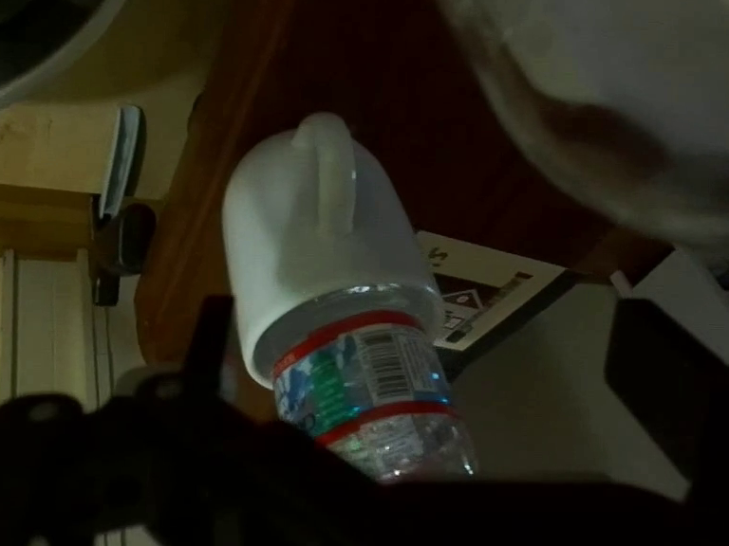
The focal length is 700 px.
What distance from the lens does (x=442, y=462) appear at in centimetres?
23.0

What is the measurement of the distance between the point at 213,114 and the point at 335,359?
0.469ft

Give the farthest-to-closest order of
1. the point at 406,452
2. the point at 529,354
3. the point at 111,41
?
the point at 529,354 → the point at 111,41 → the point at 406,452

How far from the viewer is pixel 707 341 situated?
2.365m

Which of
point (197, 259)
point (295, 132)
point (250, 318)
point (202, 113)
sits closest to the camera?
point (250, 318)

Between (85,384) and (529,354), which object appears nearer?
(85,384)

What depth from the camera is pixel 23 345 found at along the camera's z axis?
5.548 ft

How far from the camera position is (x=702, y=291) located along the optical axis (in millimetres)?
2402

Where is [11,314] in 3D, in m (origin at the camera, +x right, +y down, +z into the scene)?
(-0.916, 0.109, 1.731)

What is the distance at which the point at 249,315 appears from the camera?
0.266 meters

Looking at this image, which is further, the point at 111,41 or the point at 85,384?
the point at 85,384

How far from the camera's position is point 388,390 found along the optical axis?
23.2cm

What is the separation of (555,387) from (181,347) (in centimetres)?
197.9

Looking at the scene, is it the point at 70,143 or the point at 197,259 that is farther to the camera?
the point at 70,143

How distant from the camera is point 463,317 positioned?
490 mm

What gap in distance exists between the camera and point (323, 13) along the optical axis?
0.893 ft

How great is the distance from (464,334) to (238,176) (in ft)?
0.847

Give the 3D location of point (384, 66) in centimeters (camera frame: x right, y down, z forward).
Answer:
(0.9, -9.0, 30.1)

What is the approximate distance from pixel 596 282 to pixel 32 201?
6.508ft

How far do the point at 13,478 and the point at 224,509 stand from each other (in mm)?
28

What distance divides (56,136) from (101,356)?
4.658ft

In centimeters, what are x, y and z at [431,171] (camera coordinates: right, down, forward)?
(3.4, -5.2, 36.1)

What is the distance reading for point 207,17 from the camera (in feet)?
1.378
